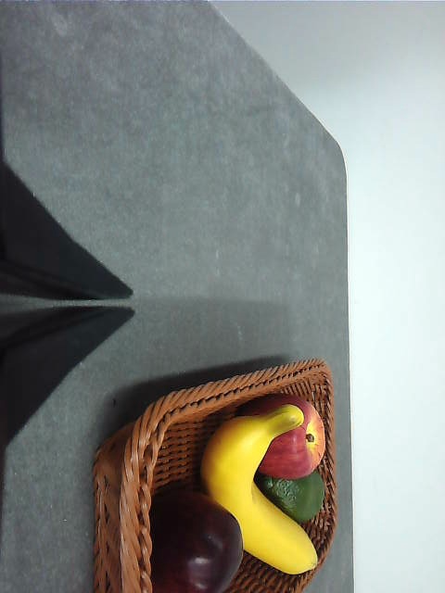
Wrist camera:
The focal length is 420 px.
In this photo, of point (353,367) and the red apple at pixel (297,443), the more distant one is point (353,367).
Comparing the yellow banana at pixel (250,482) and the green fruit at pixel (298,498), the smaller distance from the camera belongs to the yellow banana.
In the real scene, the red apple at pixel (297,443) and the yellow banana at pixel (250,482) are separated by 5.2 cm, point to point.
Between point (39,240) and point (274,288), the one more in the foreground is point (39,240).
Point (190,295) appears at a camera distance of 33.9 cm.
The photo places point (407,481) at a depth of 64.9 cm.
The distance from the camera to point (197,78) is 35.2 cm.
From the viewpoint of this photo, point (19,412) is 7.0 cm away.
